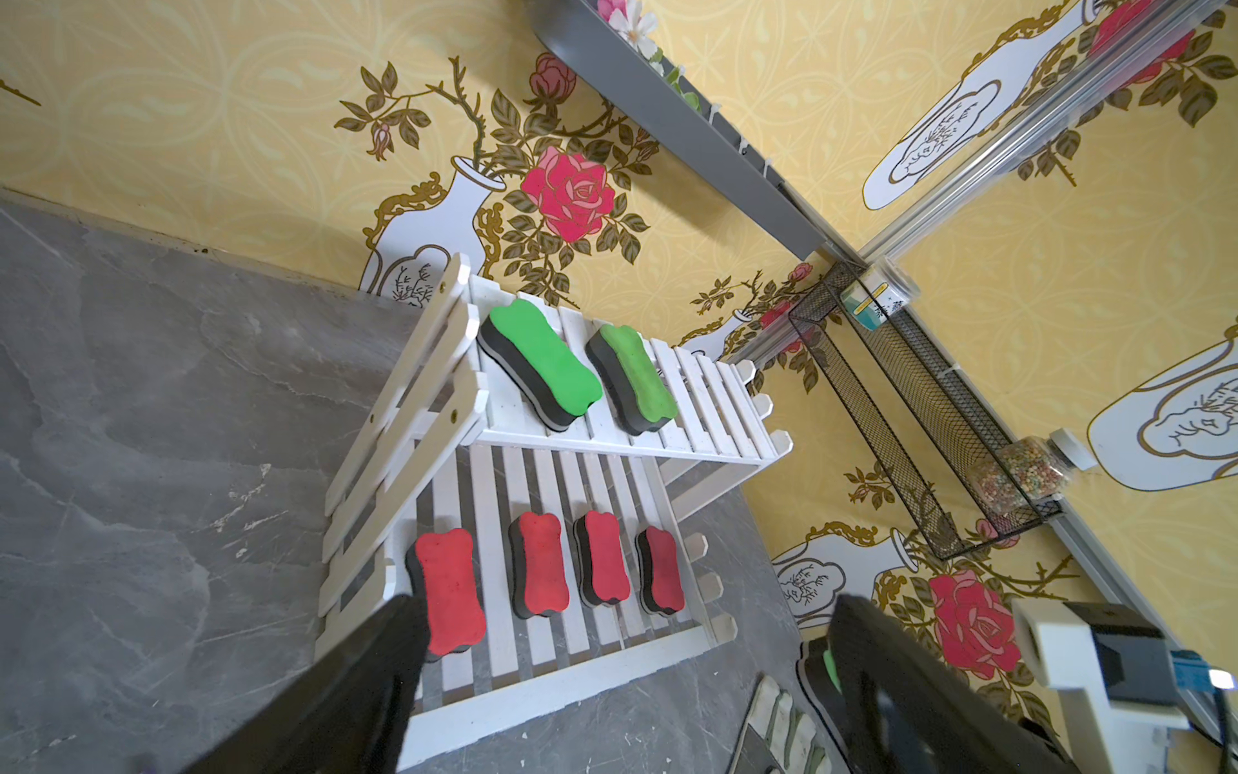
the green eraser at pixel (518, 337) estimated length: 70 mm.
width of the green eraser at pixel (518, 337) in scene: 34 mm.
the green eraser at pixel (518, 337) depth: 227 mm.
